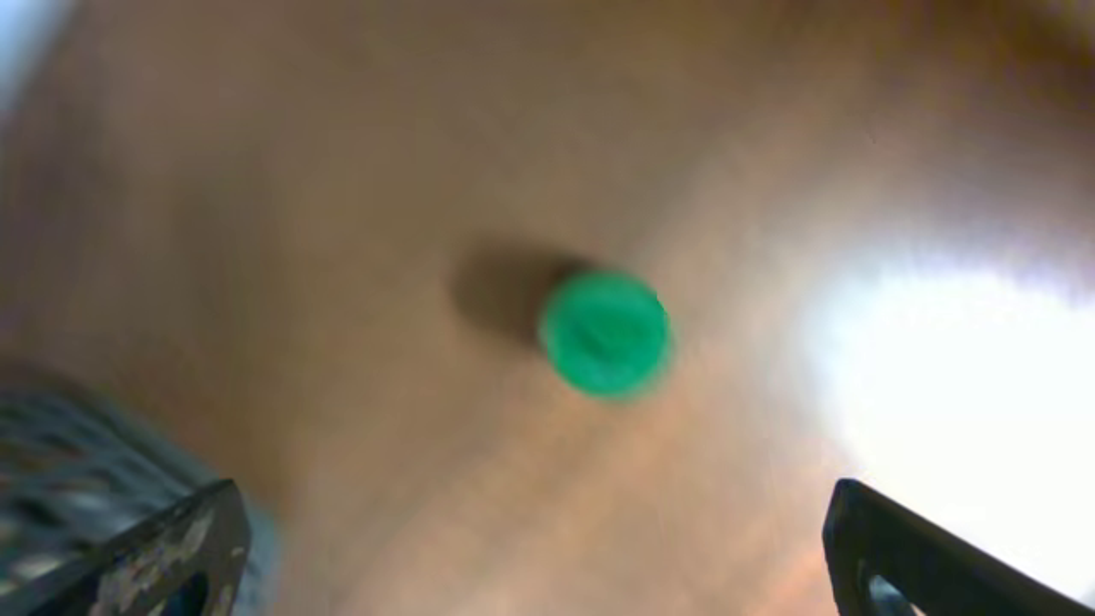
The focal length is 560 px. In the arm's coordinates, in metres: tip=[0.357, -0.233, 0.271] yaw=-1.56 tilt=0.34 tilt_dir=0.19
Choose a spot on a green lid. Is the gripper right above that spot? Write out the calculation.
Green lid: pixel (603, 317)
Going straight down, the gripper lands at: (568, 339)
Error right in the picture ~ 0.018 m
Error up in the picture ~ 0.012 m
Picture right, in the arm's axes = (cos(yaw), sin(yaw)) = (cos(-1.56), sin(-1.56)) = (0.011, -1.000)
Picture up, in the arm's axes = (-sin(yaw), cos(yaw)) = (1.000, 0.011)
Move = error right * picture right + error up * picture up = 0.018 * (0.011, -1.000) + 0.012 * (1.000, 0.011) = (0.012, -0.018) m
New position = tip + move = (0.357, -0.233) + (0.012, -0.018) = (0.369, -0.251) m
Distance to move = sqrt(0.012**2 + (-0.018)**2) = 0.022 m
Lined up (within 0.02 m)? 0.022 >= 0.02, so no
